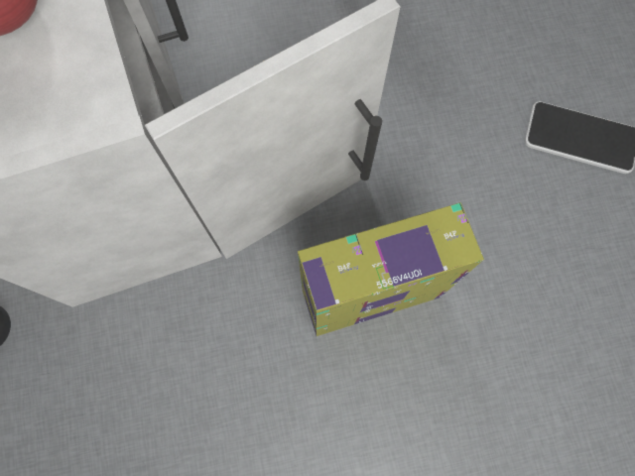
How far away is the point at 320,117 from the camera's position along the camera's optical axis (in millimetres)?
523

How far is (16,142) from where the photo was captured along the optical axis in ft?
1.310

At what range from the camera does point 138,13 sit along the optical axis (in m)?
0.597

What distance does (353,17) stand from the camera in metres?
0.429

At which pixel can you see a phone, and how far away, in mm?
(581, 137), 771 mm

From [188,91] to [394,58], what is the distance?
0.297 metres

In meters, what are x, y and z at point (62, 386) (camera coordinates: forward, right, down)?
(0.686, -0.308, 0.179)

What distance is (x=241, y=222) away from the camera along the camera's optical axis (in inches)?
25.36

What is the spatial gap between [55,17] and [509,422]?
62.5 centimetres

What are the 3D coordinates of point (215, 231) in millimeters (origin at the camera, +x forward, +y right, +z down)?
(623, -111, -7)

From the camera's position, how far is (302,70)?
1.422 feet

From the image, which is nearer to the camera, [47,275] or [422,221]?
[422,221]

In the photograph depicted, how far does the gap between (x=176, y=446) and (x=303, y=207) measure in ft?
1.064

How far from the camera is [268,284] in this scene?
2.368 ft

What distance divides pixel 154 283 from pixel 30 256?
20.8 centimetres

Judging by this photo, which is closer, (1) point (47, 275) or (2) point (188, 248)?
(1) point (47, 275)

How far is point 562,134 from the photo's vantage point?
77.2 centimetres

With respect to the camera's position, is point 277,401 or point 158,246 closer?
point 158,246
